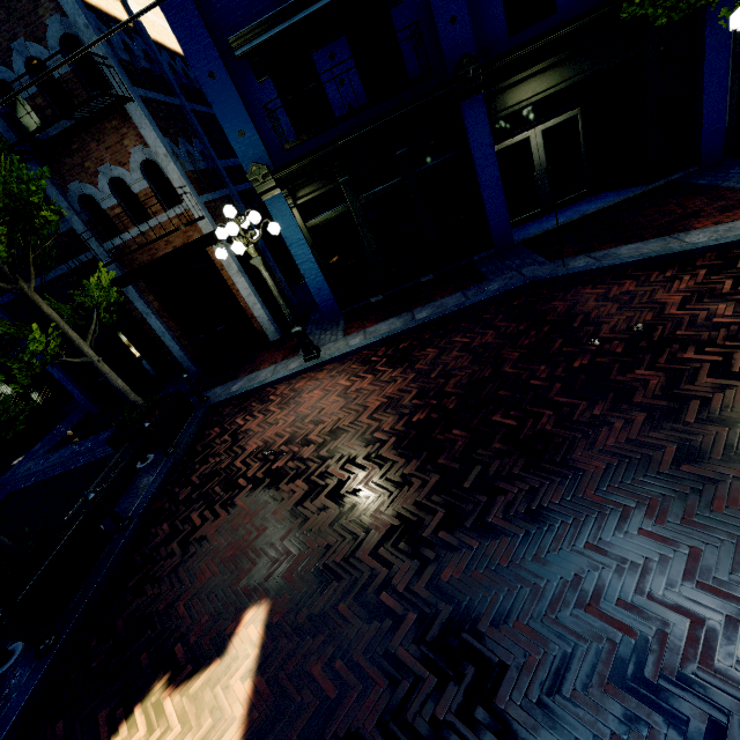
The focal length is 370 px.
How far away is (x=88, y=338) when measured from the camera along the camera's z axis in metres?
7.50

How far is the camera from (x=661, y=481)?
360 cm

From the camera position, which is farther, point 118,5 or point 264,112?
point 118,5

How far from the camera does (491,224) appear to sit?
947 centimetres

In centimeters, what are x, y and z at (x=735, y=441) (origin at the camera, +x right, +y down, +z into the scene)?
(359, 70, 363)

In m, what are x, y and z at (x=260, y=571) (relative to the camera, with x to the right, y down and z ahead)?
(-1.37, 2.53, 4.64)

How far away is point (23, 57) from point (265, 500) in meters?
10.8

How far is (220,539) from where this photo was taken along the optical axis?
5395 mm

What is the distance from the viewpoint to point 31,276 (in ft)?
21.0

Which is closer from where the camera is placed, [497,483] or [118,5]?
[497,483]

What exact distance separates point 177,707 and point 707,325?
770 cm

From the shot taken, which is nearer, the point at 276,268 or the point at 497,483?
the point at 497,483

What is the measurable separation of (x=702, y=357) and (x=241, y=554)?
21.1ft

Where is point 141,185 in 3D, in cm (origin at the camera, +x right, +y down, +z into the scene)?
(-572, -462, 927)

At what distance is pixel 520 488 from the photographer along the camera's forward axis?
4137mm

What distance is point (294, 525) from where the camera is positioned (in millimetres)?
5035

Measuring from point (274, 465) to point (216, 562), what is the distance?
66.2 inches

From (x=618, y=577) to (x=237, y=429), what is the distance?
688 centimetres

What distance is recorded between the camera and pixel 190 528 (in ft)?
19.2

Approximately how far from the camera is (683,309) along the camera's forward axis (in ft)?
17.8

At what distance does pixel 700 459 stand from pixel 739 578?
45.7 inches

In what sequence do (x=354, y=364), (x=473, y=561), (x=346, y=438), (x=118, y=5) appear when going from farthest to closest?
(x=118, y=5)
(x=354, y=364)
(x=346, y=438)
(x=473, y=561)

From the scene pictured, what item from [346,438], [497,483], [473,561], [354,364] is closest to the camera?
[473,561]
